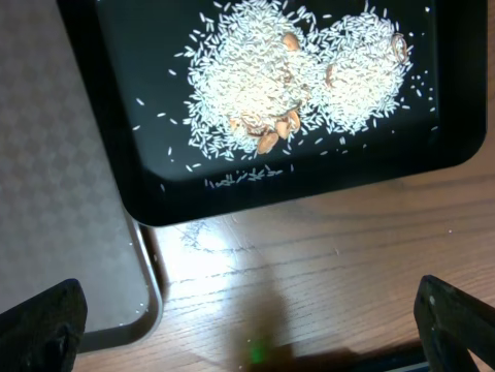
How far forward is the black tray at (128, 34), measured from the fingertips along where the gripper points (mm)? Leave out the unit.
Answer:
199
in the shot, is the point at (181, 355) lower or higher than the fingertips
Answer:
lower
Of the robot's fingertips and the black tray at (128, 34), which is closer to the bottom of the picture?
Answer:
the robot's fingertips
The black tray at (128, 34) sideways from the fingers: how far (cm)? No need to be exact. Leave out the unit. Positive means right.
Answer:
-9
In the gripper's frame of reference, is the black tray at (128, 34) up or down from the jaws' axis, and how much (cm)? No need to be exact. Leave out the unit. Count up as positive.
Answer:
7
